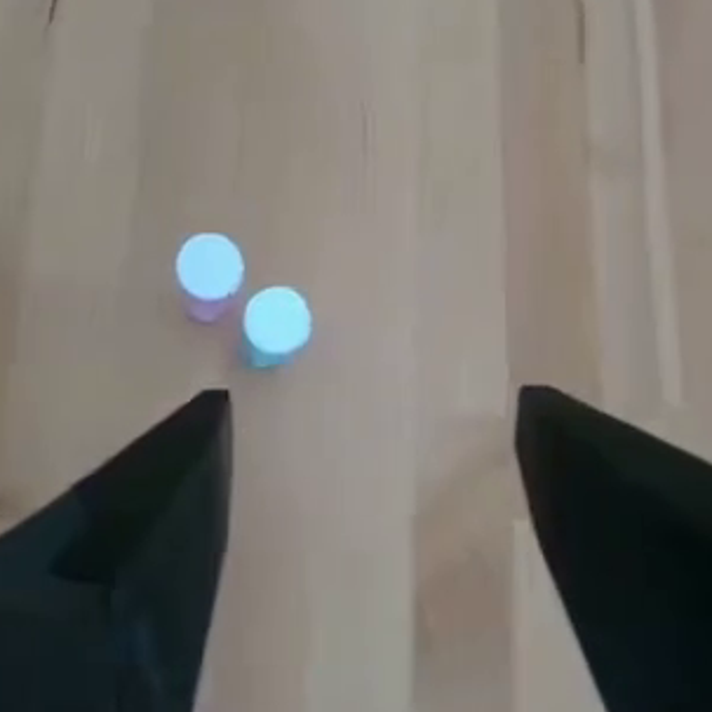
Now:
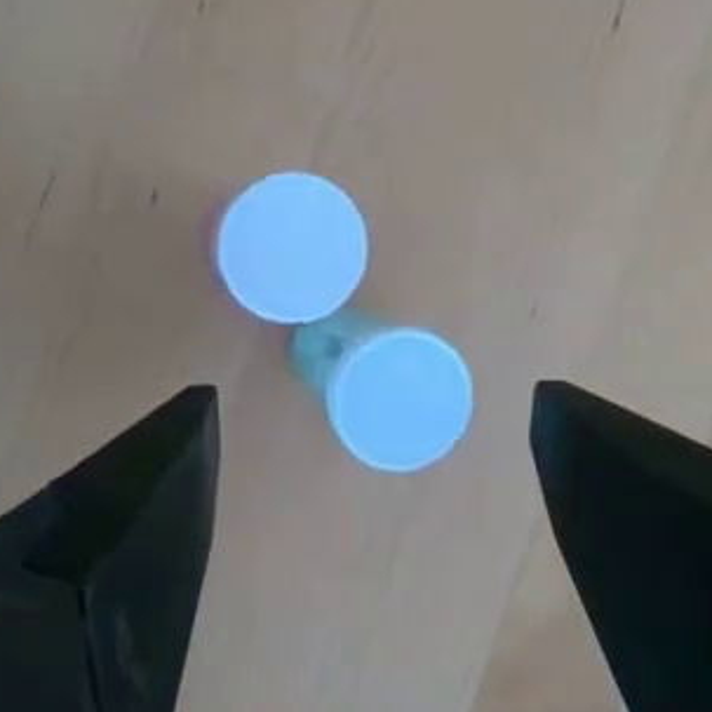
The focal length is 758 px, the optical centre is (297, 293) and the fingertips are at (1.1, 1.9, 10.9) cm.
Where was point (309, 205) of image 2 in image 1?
[212, 246]
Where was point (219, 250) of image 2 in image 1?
[177, 270]
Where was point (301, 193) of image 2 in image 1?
[207, 243]
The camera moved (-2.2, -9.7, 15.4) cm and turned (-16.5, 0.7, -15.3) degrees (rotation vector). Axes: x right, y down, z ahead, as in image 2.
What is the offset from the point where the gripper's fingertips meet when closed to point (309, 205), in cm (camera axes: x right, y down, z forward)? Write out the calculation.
In image 1: (212, 246)
Lens distortion: small
With the camera's turn undone = (212, 246) rotated by (16.5, -0.7, 15.3) degrees = (244, -5)
Parallax in y = -5 - 205 = -210 px
Pixels from centre = -5 - 293 = -298 px
Depth = (focal length * move down - pixels from centre * move ahead) / parallax = (758 * (-9.7) - (-298) * 15.4) / (-210) = (-7352.6 - (-4589.2)) / (-210) = -2763.4 / (-210) = 13.2 cm
Right of the camera = (x - centre x) * depth / focal length = (309 - 297) * 13.2 / 758 = 0.2 cm
Down from the camera = (y - centre y) * depth / focal length = (205 - 293) * 13.2 / 758 = -1.5 cm
Offset = (right, down, depth) - fingertips = (0.2, -1.5, 13.2) - (1.1, 1.9, 10.9) = (-0.9, -3.4, 2.3) cm
Is that point where the fingertips would close? no
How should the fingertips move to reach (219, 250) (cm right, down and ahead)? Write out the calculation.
In image 1: (177, 270)
Lens distortion: small
With the camera's turn undone = (177, 270) rotated by (16.5, -0.7, 15.3) degrees = (202, 11)
Parallax in y = 11 - 250 = -239 px
Pixels from centre = 11 - 293 = -282 px
Depth = (focal length * move down - pixels from centre * move ahead) / parallax = (758 * (-9.7) - (-282) * 15.4) / (-239) = (-7352.6 - (-4342.8)) / (-239) = -3009.8 / (-239) = 12.6 cm
Right of the camera = (x - centre x) * depth / focal length = (219 - 297) * 12.6 / 758 = -1.3 cm
Down from the camera = (y - centre y) * depth / focal length = (250 - 293) * 12.6 / 758 = -0.7 cm
Offset = (right, down, depth) - fingertips = (-1.3, -0.7, 12.6) - (1.1, 1.9, 10.9) = (-2.4, -2.6, 1.7) cm
Is that point where the fingertips would close? no
